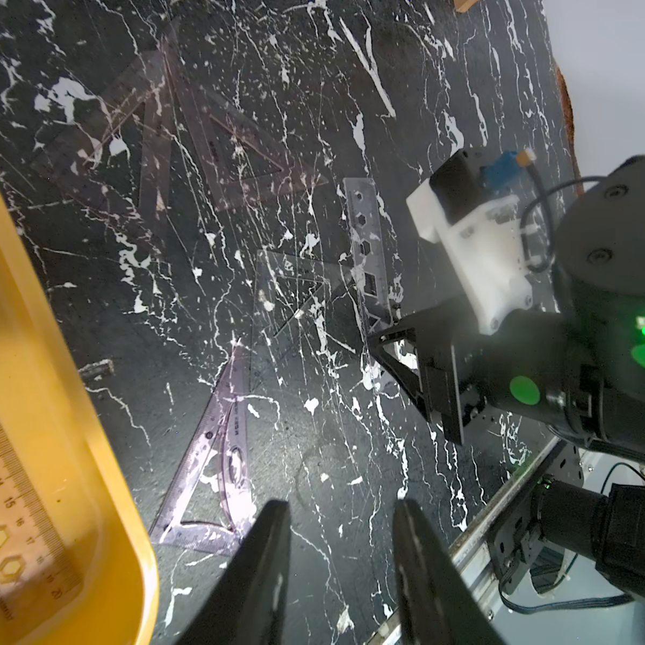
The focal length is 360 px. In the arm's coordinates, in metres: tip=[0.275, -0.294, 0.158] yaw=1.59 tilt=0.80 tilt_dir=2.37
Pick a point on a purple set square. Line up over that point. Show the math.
Purple set square: at (208, 474)
Where the gripper would land: (345, 519)
Offset right in the picture ≈ 0.007 m (measured in the arm's xy plane; from this camera angle, the point appears left of the landing spot)
Offset up in the picture ≈ -0.030 m (measured in the arm's xy plane; from this camera angle, the point appears above the landing spot)
Picture right, in the arm's axes = (cos(yaw), sin(yaw)) = (cos(1.59), sin(1.59)) = (-0.019, 1.000)
Picture up, in the arm's axes = (-sin(yaw), cos(yaw)) = (-1.000, -0.019)
Move = offset right × picture right + offset up × picture up = 0.007 × (-0.019, 1.000) + (-0.030) × (-1.000, -0.019) = (0.030, 0.008) m
Target = tip + move = (0.275, -0.294) + (0.030, 0.008) = (0.305, -0.286) m
Distance to move = √(0.030² + 0.008²) = 0.031 m
Lined up to begin with (within 0.02 m)? 0.031 ≥ 0.02, so no
